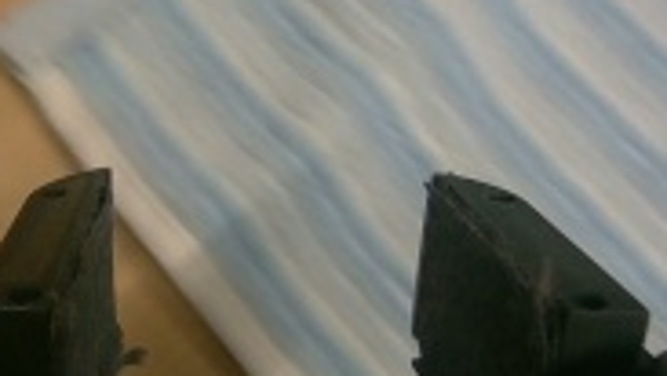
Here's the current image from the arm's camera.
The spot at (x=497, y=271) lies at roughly nine centimetres from the camera.
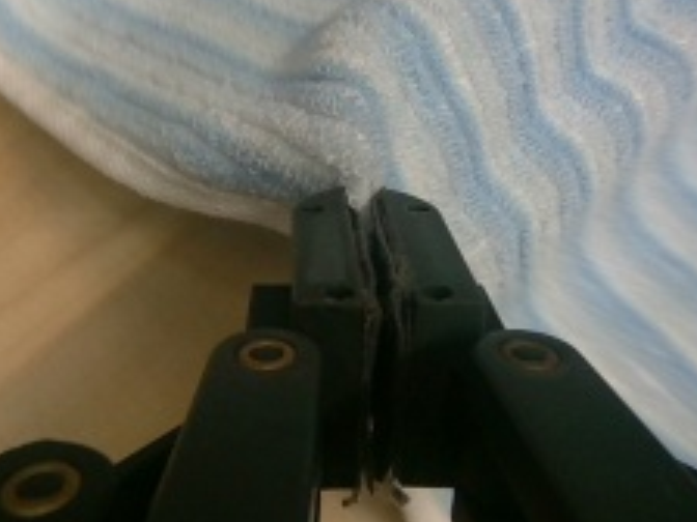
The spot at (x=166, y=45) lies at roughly fifteen centimetres from the camera.
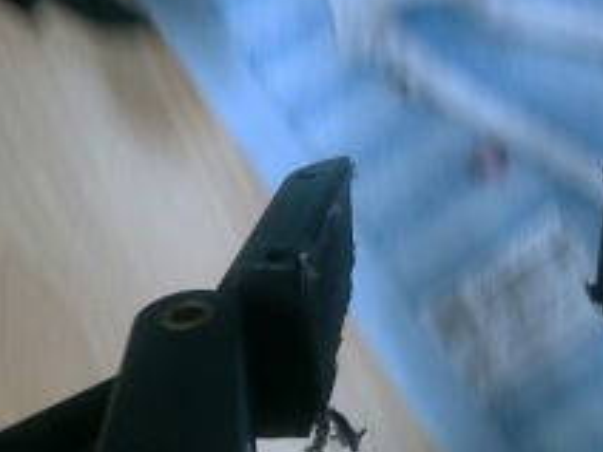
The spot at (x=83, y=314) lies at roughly seventeen centimetres from the camera.
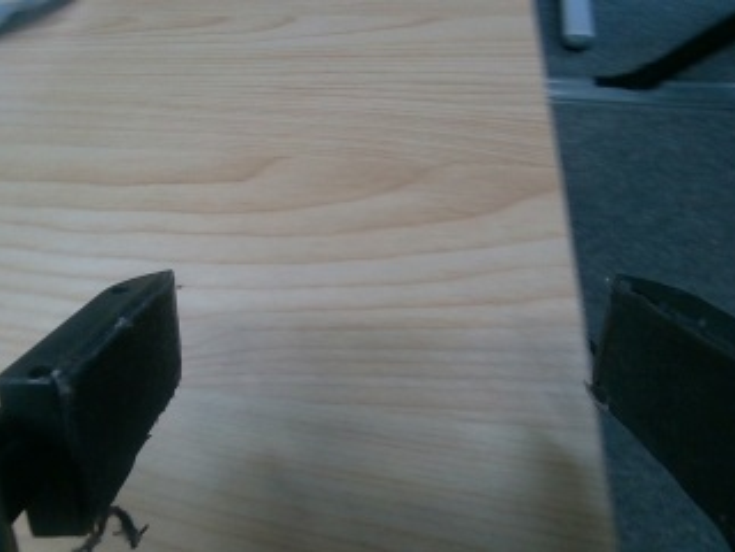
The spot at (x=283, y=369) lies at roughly twelve centimetres from the camera.
